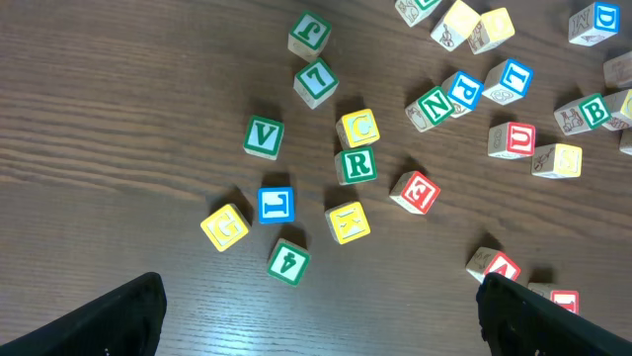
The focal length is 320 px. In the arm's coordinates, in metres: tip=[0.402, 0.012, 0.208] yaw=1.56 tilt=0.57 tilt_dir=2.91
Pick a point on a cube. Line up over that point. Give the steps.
Cube: at (224, 225)
Spot straight below the gripper: (285, 237)
Offset right in the image ≈ -0.052 m
Offset up in the image ≈ 0.010 m
Image right, in the arm's axes = (cos(yaw), sin(yaw)) = (cos(1.56), sin(1.56)) = (0.011, 1.000)
Image up, in the arm's axes = (-sin(yaw), cos(yaw)) = (-1.000, 0.011)
Move = offset right × image right + offset up × image up = -0.052 × (0.011, 1.000) + 0.010 × (-1.000, 0.011) = (-0.011, -0.052) m
Target = tip + move = (0.402, 0.012) + (-0.011, -0.052) = (0.391, -0.040) m
Distance to move = √((-0.011)² + (-0.052)²) = 0.053 m
Lined up before the move (within 0.02 m)? 0.053 ≥ 0.02, so no
